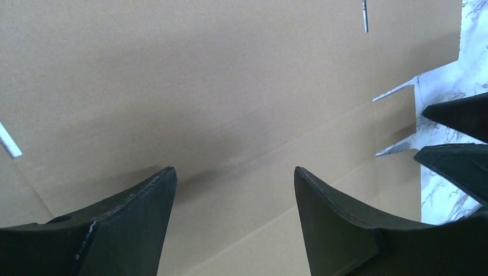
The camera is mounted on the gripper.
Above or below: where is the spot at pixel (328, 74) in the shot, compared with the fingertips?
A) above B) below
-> A
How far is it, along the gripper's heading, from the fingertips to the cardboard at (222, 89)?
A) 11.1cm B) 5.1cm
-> B
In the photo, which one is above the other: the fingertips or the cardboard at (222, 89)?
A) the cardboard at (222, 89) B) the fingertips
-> A
